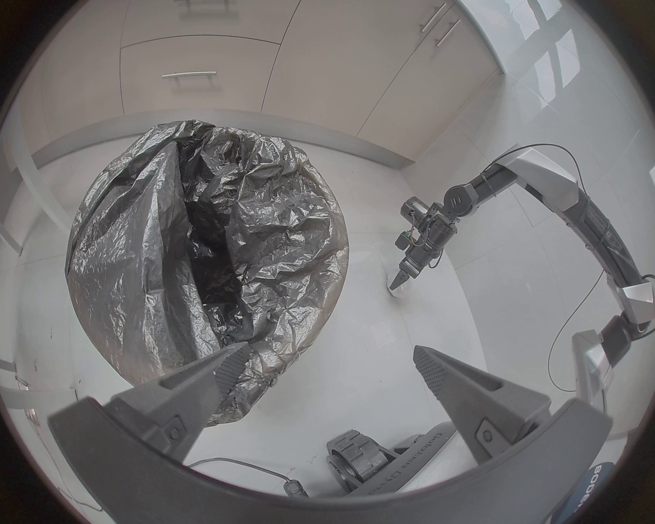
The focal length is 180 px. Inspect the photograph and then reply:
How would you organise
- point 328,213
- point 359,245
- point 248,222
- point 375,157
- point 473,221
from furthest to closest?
point 375,157 > point 473,221 > point 359,245 > point 328,213 > point 248,222

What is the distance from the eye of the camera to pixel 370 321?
1.386 ft

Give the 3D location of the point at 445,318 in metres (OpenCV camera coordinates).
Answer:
(0.435, 0.207, 0.559)

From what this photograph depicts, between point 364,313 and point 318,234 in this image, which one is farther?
point 364,313

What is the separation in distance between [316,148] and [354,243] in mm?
454

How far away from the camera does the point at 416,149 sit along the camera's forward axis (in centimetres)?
72.3

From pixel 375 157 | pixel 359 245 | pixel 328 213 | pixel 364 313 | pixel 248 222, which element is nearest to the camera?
pixel 248 222

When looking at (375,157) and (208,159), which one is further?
(375,157)

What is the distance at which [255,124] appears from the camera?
19.42 inches

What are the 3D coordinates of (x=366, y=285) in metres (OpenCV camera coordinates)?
(0.105, 0.062, 0.465)

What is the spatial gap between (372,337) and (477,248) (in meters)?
0.629

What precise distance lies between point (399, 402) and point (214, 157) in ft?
1.920

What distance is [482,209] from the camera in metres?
0.575

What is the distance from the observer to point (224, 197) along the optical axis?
14.8 centimetres

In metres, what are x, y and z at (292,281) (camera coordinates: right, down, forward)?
(-0.027, 0.015, 0.136)

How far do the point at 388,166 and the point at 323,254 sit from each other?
95.9cm

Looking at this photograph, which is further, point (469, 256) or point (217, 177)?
point (469, 256)

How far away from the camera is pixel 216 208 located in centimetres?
14.8

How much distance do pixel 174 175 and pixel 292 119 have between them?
59.7 cm

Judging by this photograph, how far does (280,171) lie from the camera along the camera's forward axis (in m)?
0.160

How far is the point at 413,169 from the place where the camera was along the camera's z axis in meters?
0.825

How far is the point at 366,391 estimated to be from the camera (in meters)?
0.336

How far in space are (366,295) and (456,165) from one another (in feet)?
2.420
